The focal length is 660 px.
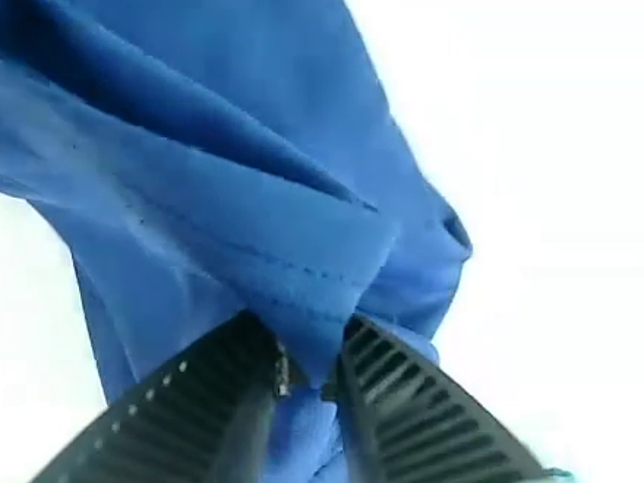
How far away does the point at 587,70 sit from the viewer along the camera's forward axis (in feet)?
0.754

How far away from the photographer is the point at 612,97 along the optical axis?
23.4 centimetres

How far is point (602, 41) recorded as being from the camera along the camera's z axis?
0.229 m

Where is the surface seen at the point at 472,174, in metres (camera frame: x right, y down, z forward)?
(0.052, -0.023, 0.228)

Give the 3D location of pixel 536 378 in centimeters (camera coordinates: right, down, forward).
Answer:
(8.2, 5.2, 25.3)

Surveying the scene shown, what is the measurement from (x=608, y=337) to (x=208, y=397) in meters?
0.200

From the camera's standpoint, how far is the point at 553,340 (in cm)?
25.1

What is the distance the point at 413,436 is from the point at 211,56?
12.0cm

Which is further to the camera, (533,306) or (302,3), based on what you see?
(533,306)

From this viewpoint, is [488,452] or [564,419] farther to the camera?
[564,419]

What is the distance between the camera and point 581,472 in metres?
0.267

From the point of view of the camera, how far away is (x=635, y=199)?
24.6 cm

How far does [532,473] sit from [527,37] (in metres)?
0.174

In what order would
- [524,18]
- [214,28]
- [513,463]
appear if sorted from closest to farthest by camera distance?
[513,463] < [214,28] < [524,18]

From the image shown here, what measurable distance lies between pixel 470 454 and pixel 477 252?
15.1cm

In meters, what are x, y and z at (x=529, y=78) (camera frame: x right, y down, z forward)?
(0.072, -0.057, 0.225)

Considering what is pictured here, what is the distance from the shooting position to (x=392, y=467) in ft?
0.294

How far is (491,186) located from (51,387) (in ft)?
0.521

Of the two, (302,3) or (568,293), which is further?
(568,293)

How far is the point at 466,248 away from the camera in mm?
226

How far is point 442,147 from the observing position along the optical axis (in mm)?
224

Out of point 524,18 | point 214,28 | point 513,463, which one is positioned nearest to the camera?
point 513,463

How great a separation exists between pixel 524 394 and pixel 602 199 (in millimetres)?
79
